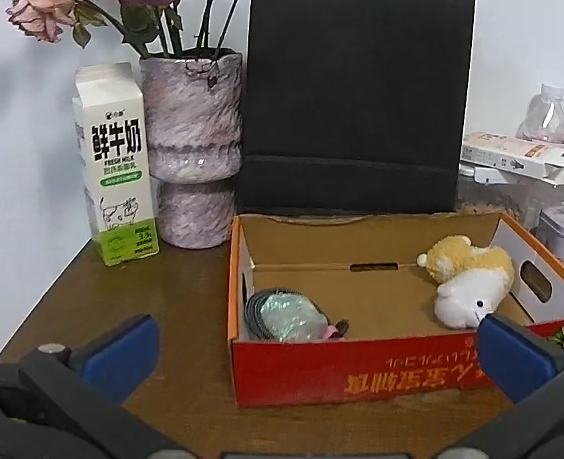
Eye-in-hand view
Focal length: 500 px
Of the spot at pixel (x=366, y=329) and the spot at pixel (x=284, y=283), the one farther from the camera is the spot at pixel (x=284, y=283).
When the spot at pixel (x=358, y=70) and the spot at pixel (x=556, y=311) are compared by camera distance, the farther is the spot at pixel (x=358, y=70).
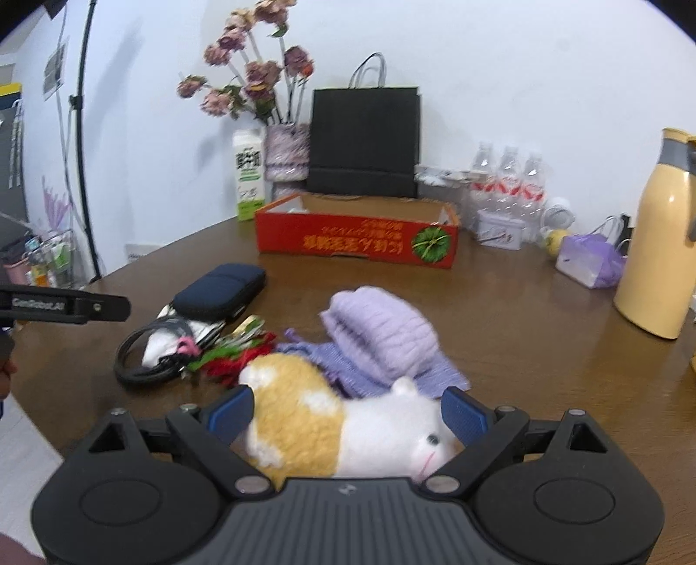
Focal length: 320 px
Of the spot at pixel (x=375, y=103) and the spot at pixel (x=95, y=139), the one farther from the camera is the spot at pixel (x=95, y=139).
When the spot at pixel (x=500, y=304) and the spot at pixel (x=121, y=131) are compared by camera distance, the farther is the spot at pixel (x=121, y=131).
